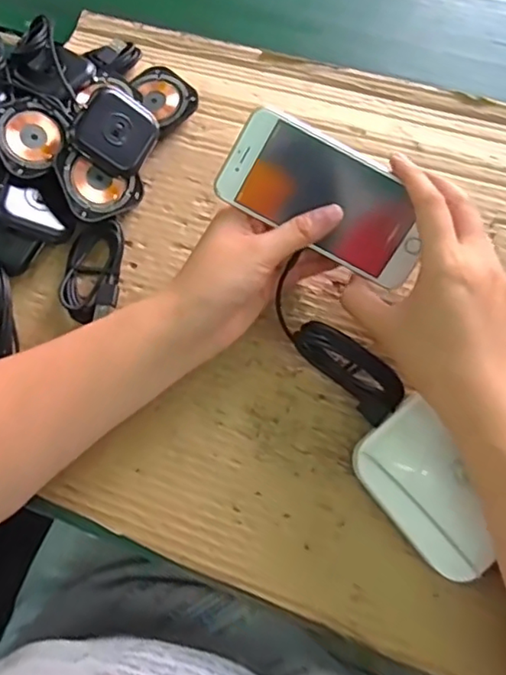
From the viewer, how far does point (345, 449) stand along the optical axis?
406 mm

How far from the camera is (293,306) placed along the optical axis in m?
0.421

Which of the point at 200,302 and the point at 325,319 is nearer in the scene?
the point at 200,302

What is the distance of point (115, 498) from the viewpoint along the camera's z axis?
395mm

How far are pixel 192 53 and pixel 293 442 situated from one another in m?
0.327

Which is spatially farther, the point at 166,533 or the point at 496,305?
the point at 166,533

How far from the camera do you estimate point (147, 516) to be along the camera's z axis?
39.2cm

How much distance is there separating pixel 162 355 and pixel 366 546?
0.553 feet

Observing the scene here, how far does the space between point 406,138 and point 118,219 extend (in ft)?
0.767

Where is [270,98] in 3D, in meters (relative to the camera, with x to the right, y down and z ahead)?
(0.015, -0.196, 0.456)

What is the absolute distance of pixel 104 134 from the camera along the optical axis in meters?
0.399

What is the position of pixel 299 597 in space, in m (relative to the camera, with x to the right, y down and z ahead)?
(0.024, 0.149, 0.393)

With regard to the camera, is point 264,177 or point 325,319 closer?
point 264,177

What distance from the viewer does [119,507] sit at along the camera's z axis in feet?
1.292

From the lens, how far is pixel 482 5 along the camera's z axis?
524 mm

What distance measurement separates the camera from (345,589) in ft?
1.285

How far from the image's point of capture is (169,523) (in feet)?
1.282

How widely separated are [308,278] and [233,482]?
14.6cm

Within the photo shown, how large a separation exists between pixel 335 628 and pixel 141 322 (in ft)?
0.691

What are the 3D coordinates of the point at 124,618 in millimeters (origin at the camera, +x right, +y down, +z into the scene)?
(-99, 200, 475)

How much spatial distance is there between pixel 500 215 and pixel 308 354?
7.08 inches
